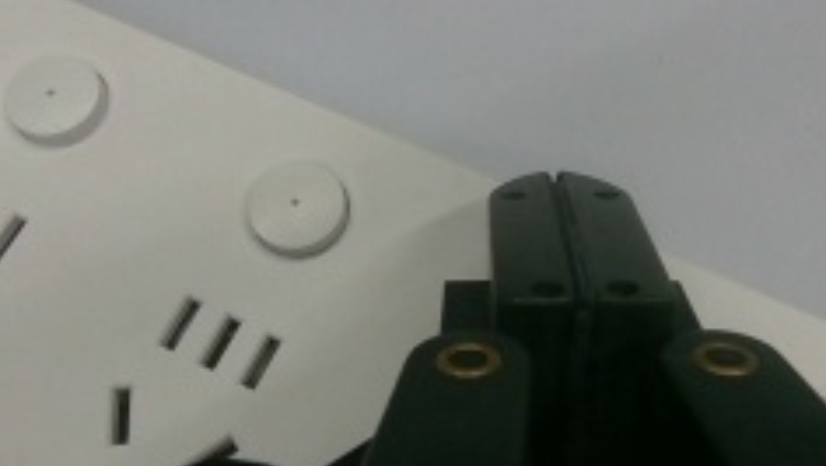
> Could you tell me the width of the round button @ column 54, row 92 (centimeters)? Tell me briefly.
Edge to edge, the round button @ column 54, row 92 spans 1.5 cm.
